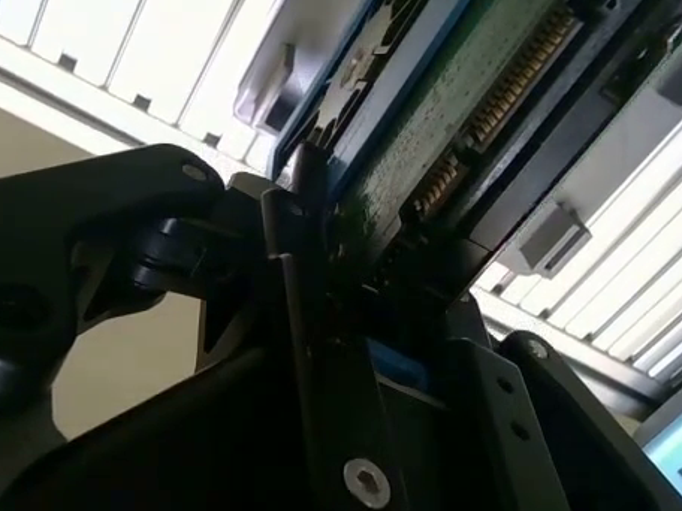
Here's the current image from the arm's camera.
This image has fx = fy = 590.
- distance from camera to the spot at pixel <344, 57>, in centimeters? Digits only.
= 17.1
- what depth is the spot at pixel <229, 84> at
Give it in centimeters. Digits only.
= 29.8
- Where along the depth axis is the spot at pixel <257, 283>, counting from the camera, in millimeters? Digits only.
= 98
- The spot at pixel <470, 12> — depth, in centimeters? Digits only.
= 10.7
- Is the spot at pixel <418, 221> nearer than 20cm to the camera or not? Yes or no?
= Yes.
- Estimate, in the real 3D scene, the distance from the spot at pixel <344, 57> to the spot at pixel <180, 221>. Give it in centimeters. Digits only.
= 9.5
